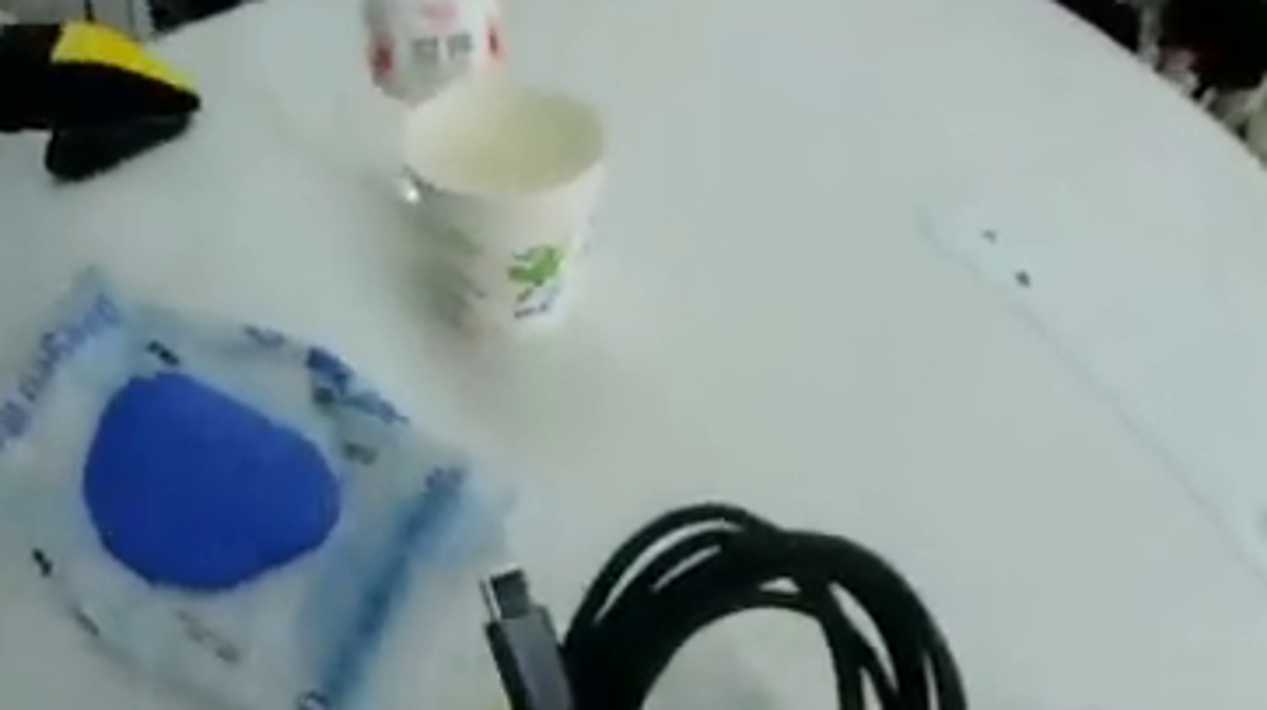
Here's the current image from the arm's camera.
What's the distance to the white paper cup from the camera position?
approx. 25.2 cm
Let me know whether the white paper cup exceeds 2.7 cm in width.
yes
